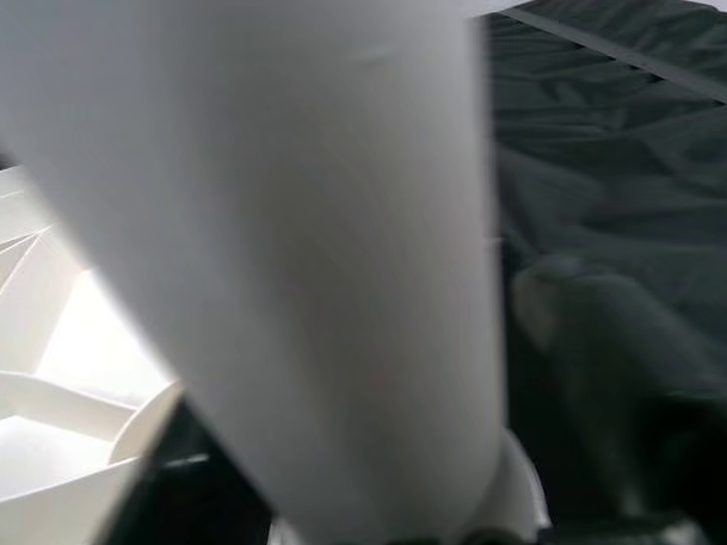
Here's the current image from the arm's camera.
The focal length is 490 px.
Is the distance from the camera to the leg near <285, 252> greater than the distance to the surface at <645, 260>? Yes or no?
no
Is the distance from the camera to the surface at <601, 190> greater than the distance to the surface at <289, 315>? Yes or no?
yes
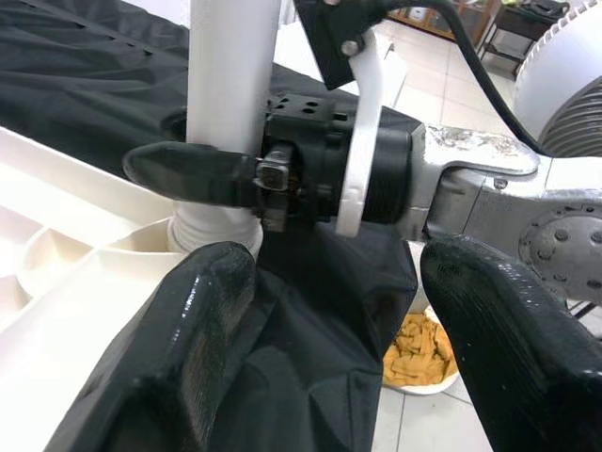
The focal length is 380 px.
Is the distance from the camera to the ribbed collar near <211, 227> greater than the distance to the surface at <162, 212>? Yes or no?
no
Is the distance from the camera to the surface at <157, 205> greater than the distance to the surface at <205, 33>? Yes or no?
yes
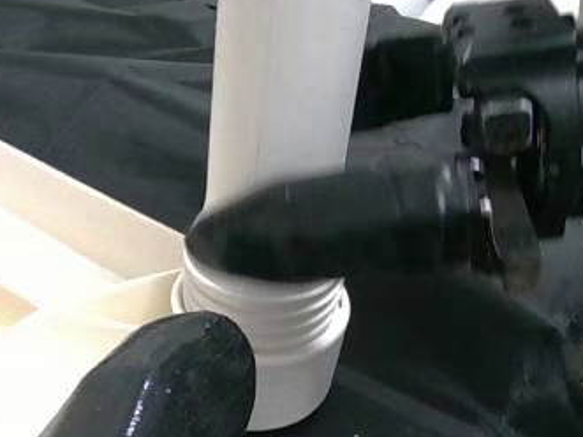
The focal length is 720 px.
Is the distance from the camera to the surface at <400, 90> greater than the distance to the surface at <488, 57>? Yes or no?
yes
